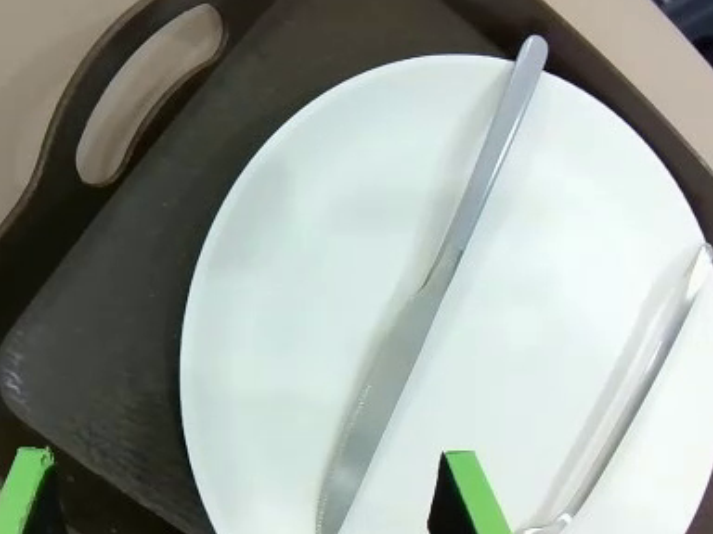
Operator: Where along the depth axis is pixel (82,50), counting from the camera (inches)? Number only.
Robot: 9.5
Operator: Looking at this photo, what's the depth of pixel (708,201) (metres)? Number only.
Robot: 0.312
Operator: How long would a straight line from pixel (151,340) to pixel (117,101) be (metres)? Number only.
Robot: 0.094
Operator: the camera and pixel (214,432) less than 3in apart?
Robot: no
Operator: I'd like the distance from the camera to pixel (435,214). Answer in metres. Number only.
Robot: 0.256
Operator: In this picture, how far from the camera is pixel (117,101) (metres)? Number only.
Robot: 0.243
